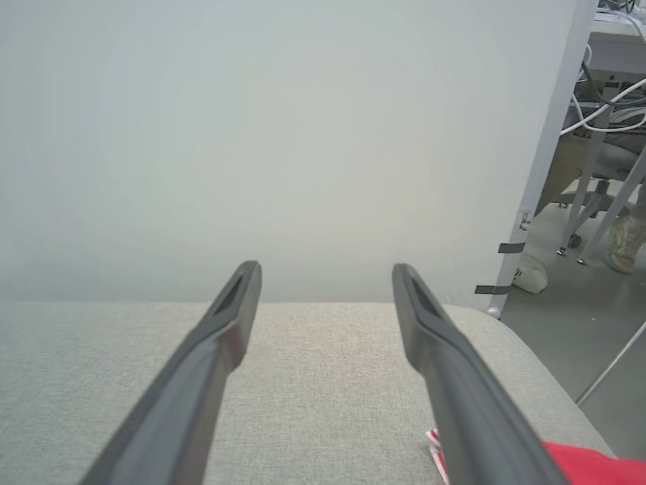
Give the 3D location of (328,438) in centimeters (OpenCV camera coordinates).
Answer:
(0.5, 17.2, 29.0)

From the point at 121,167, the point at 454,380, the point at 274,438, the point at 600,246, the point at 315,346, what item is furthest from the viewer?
the point at 600,246

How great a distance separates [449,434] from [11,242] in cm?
93.0

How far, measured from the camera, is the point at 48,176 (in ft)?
1.977

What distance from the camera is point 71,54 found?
50.3cm

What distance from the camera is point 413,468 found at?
27.1 centimetres

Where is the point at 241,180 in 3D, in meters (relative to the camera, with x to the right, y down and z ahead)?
(-0.146, -0.111, 0.586)

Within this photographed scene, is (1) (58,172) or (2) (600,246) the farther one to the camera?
(2) (600,246)

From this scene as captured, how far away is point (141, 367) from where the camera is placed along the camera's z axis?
348mm

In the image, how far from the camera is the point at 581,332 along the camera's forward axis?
3.426ft

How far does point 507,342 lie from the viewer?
439 mm

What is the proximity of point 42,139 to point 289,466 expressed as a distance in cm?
68.0

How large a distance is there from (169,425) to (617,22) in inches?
29.93

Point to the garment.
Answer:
(591,465)

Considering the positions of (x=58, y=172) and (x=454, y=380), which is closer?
(x=454, y=380)

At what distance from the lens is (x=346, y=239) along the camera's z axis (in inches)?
24.72

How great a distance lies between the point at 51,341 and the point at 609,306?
1.568 metres

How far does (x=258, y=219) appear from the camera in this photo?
0.620m
